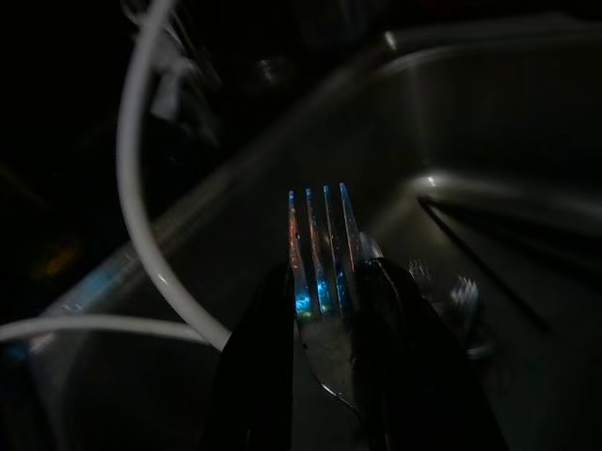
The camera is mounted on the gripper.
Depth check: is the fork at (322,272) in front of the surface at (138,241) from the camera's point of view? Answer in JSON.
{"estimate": true}

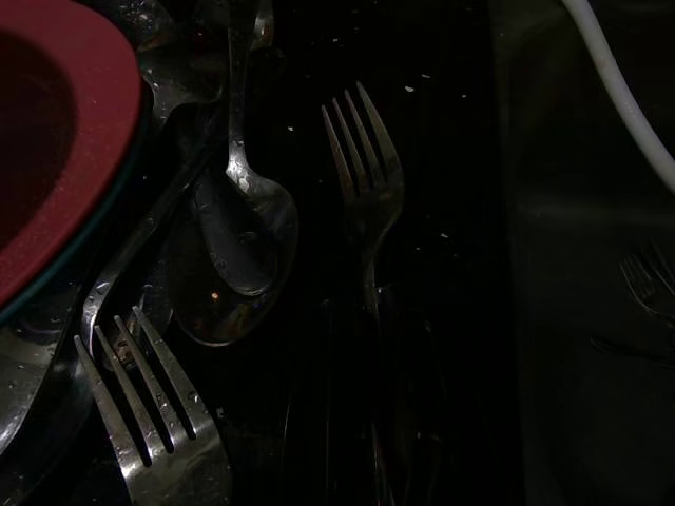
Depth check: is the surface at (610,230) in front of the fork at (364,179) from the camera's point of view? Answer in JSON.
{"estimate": false}

